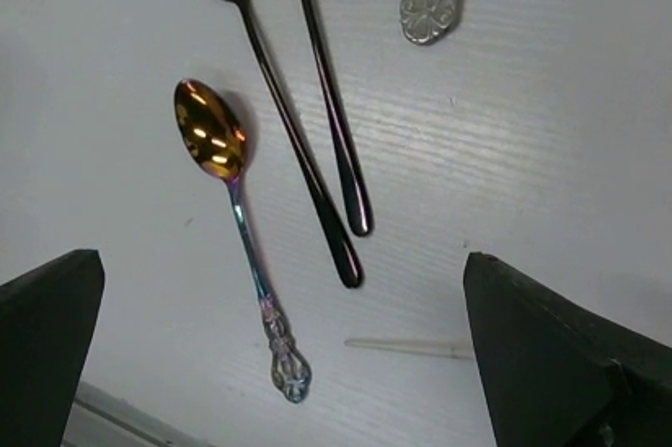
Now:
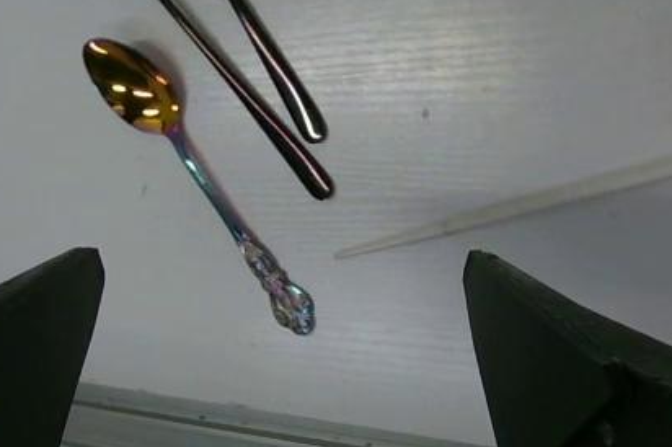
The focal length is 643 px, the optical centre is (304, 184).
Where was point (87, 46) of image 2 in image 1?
[181, 84]
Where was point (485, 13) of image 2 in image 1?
[545, 178]
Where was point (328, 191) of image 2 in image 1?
[357, 282]
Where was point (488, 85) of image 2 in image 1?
[529, 240]
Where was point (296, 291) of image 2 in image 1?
[298, 360]
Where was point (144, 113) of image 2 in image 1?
[213, 158]
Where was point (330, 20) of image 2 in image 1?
[407, 135]
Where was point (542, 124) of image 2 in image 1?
[566, 290]
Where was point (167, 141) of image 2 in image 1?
[224, 188]
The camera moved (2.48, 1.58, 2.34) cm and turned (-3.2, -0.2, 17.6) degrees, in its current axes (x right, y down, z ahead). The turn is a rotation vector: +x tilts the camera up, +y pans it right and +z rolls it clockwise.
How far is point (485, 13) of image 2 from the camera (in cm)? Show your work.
Match in image 1: (545, 178)
Lens distortion: small
With the camera's turn undone = (545, 178) rotated by (3.2, 0.2, -17.6) degrees = (530, 69)
Disparity in y = 69 - 13 = 56 px
Pixels from centre = 69 - 184 = -115 px
Depth = (focal length * move down - pixels from centre * move ahead) / disparity = (643 * 1.58 - (-115) * 2.34) / 56 = (1015.94 - (-269.1)) / 56 = 1285.04 / 56 = 22.9 cm
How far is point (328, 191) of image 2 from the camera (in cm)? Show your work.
Match in image 1: (357, 282)
Lens distortion: small
With the camera's turn undone = (357, 282) rotated by (3.2, 0.2, -17.6) degrees = (380, 225)
Disparity in x = 380 - 328 = 52 px
Pixels from centre = 380 - 304 = 76 px
Depth = (focal length * move right - pixels from centre * move ahead) / disparity = (643 * 2.48 - 76 * 2.34) / 52 = (1594.64 - 177.84) / 52 = 1416.8 / 52 = 27.2 cm
